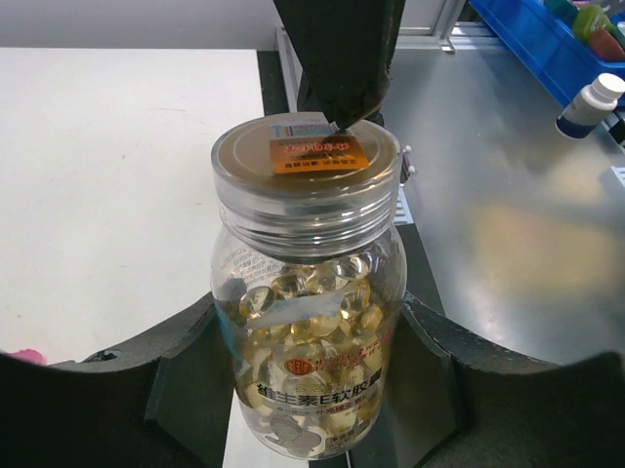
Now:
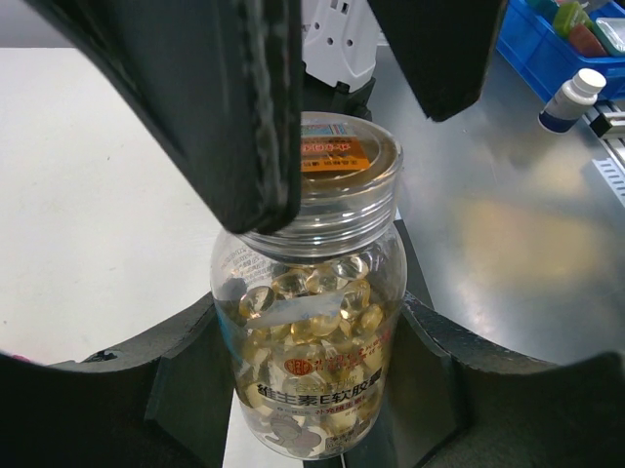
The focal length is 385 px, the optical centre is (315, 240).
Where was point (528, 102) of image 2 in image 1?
[546, 107]
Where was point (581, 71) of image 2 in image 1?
[601, 76]
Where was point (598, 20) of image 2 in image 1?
[619, 25]
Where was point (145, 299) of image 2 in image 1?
[156, 297]
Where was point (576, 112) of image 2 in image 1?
[595, 118]
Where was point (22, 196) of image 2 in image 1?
[40, 193]
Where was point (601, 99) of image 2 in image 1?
[621, 105]
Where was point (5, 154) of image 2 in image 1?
[24, 152]
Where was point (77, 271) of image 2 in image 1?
[90, 268]
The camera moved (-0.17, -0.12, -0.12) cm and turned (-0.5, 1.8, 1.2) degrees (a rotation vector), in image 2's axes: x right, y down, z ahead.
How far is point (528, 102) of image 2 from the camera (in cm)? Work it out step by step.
Same point in image 1: (546, 107)
Lens distortion: small
With the camera's turn undone = (546, 107) rotated by (0.5, -1.8, -1.2) degrees = (528, 101)
Shift in y = 101 - 102 = -1 px, too small to triangulate
Estimated depth: about 63.3 cm
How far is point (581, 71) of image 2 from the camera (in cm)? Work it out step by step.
Same point in image 1: (601, 76)
Lens distortion: small
With the camera's turn undone = (601, 76) rotated by (0.5, -1.8, -1.2) degrees = (580, 70)
Shift in x = 580 - 581 = -1 px, too small to triangulate
Estimated depth: about 54.3 cm
